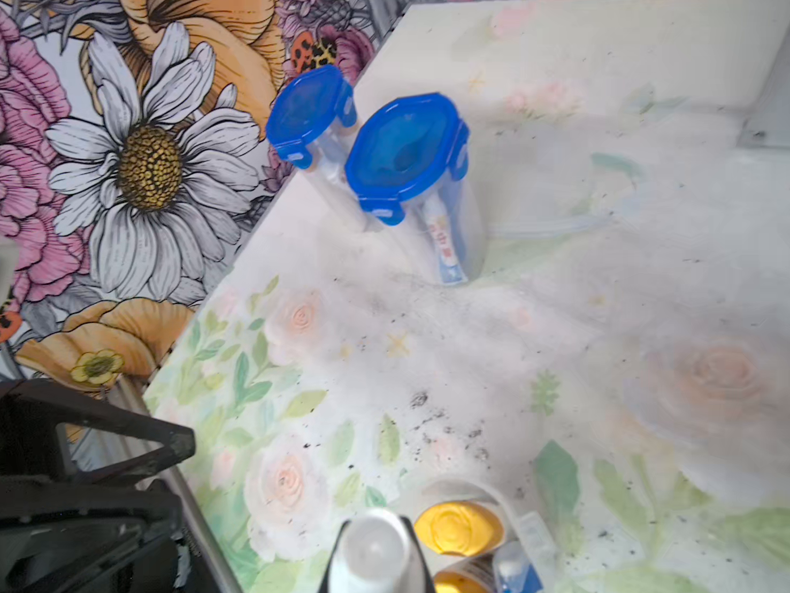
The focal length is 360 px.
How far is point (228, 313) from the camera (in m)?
0.509
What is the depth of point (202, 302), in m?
0.596
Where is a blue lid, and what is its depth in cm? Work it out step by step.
Location: (316, 98)
Opposite edges: (274, 148), (345, 81)
Apparent span = √((345 − 274)² + (148 − 81)²) = 98 px
Physical span ≈ 8.1 cm
Depth = focal length × physical span ÷ apparent span = 360 × 8.1 ÷ 98 = 29.8 cm
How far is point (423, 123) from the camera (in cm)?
24.3
